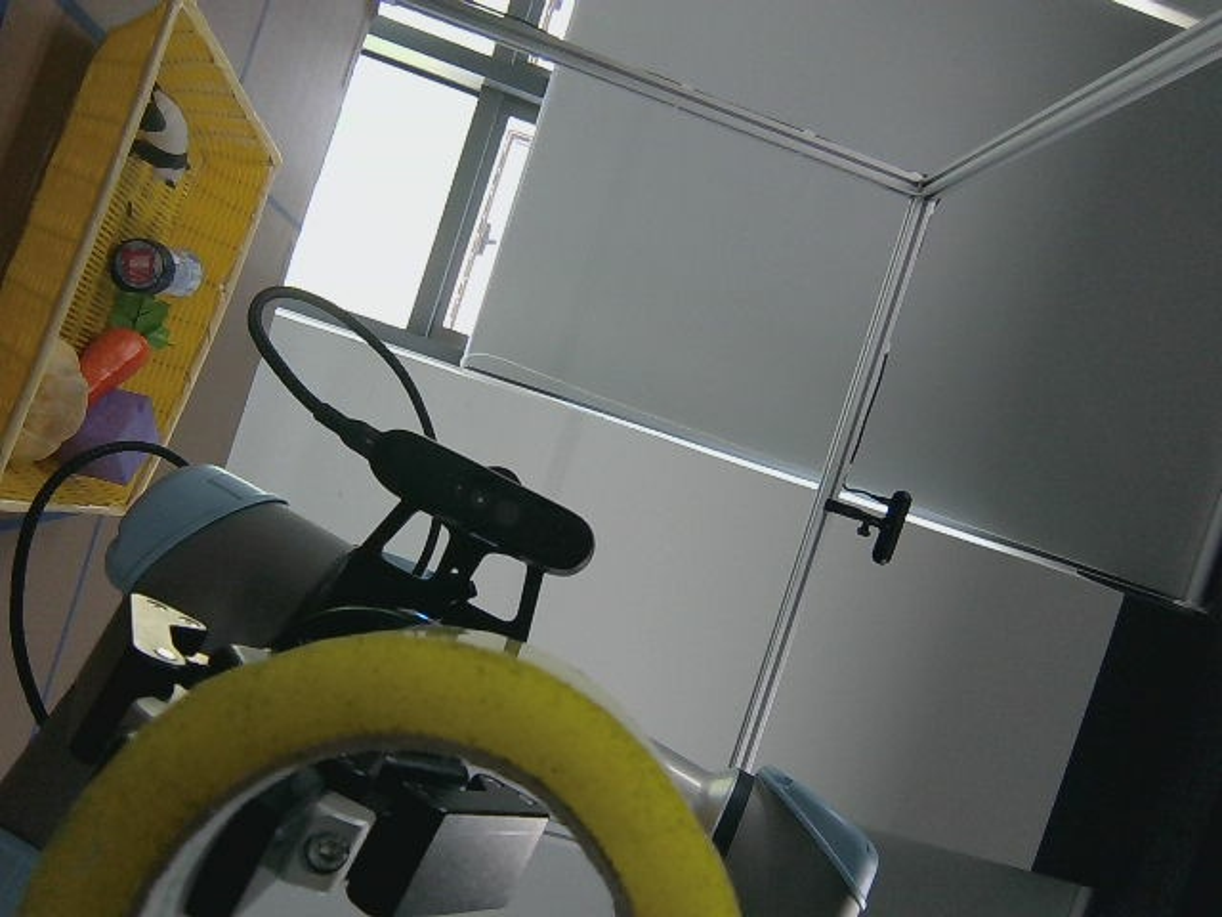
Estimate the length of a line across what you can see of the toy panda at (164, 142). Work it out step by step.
Actual span: about 5.8 cm
Opposite edges: (154, 172), (177, 105)
Span in the image = sqrt((177 - 154)^2 + (172 - 105)^2) = 71 px
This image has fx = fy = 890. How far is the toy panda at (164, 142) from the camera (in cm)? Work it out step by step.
Distance from the camera = focal length * actual span / span in the image = 890 * 5.8 / 71 = 72.7 cm
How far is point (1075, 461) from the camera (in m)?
2.853
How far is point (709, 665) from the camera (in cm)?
258.4
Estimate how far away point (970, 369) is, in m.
2.792
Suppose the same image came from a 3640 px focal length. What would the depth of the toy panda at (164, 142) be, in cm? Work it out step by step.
Distance from the camera = focal length * actual span / span in the image = 3640 * 5.8 / 71 = 297.4 cm
